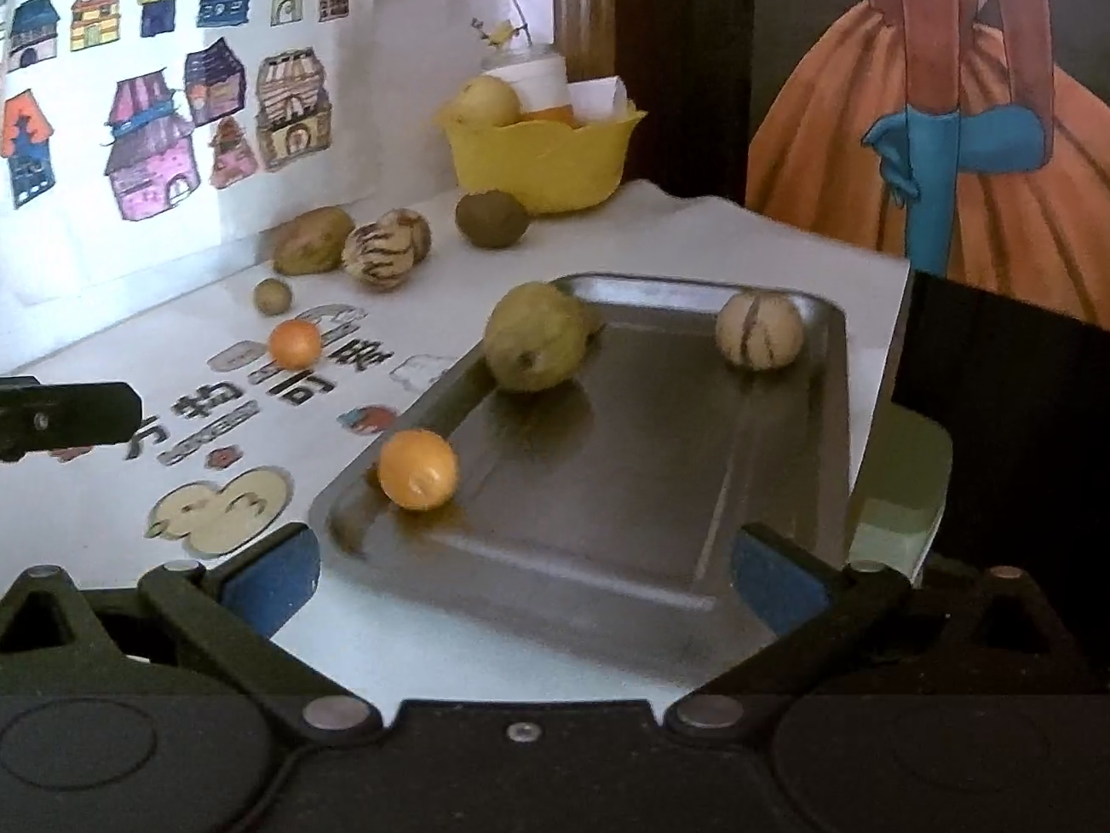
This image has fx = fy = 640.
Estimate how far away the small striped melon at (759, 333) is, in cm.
34.4
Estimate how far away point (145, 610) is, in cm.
7.1
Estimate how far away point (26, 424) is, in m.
0.134
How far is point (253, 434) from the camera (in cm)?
30.8
